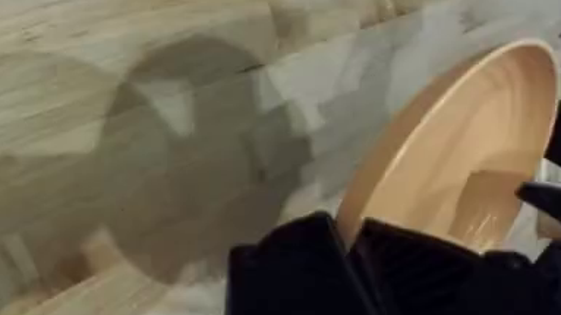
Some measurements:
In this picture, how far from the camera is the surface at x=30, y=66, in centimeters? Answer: 29.0 centimeters
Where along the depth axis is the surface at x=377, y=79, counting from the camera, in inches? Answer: 21.6 inches
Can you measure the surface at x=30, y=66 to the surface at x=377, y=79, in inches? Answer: 13.8 inches
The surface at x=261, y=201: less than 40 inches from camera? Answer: yep
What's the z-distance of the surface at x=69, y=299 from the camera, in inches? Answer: 12.3 inches
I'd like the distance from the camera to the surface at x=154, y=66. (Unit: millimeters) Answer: 353 millimeters
